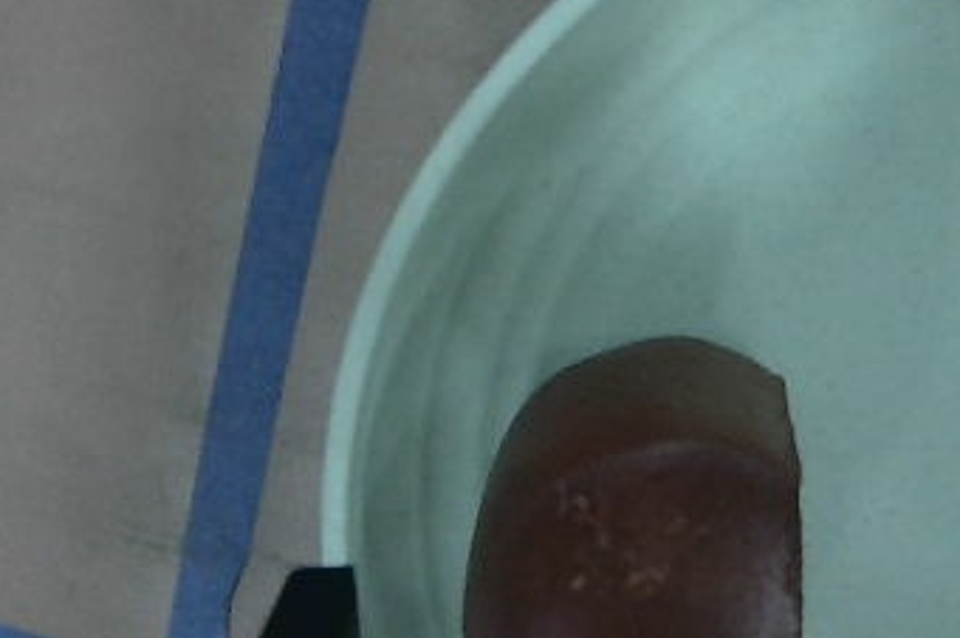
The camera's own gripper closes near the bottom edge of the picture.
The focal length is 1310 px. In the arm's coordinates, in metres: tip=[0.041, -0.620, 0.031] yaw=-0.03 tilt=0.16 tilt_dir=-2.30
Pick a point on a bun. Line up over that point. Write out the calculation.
Bun: pixel (636, 577)
Where the gripper would land: (687, 611)
Offset right in the image ~ -0.005 m
Offset up in the image ~ 0.013 m
Image right, in the arm's axes = (cos(yaw), sin(yaw)) = (cos(-0.03), sin(-0.03)) = (1.000, -0.030)
Image up, in the arm's axes = (-sin(yaw), cos(yaw)) = (0.030, 1.000)
Move = offset right * image right + offset up * image up = -0.005 * (1.000, -0.030) + 0.013 * (0.030, 1.000) = (-0.005, 0.013) m
Target = tip + move = (0.041, -0.620) + (-0.005, 0.013) = (0.036, -0.607) m
Length of the move = sqrt((-0.005)**2 + 0.013**2) = 0.014 m
Lined up to begin with (within 0.02 m)? 0.014 < 0.02, so yes
